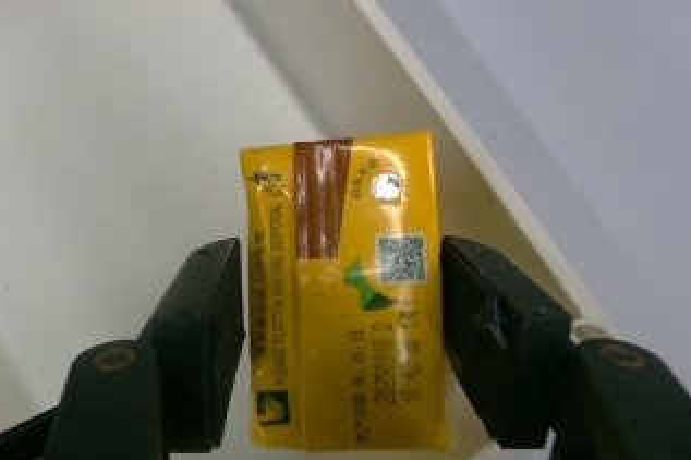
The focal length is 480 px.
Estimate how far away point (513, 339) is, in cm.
7.4
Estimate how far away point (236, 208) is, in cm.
20.7
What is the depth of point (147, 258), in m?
0.21
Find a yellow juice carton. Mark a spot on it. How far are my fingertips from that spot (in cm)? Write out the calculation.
Where the fingertips would meet: pixel (350, 288), depth ≈ 11.2 cm
Yellow juice carton: pixel (345, 328), depth ≈ 9.4 cm
Ahead = object depth − fingertip depth = 9.4 − 11.2 = -1.8 cm
Right of the fingertips ≈ -0.2 cm
Down from the fingertips ≈ 0.7 cm
Straight-line distance = √(ahead² + right² + down²) = √((-1.8)² + (-0.2)² + 0.7²) = 1.9 cm
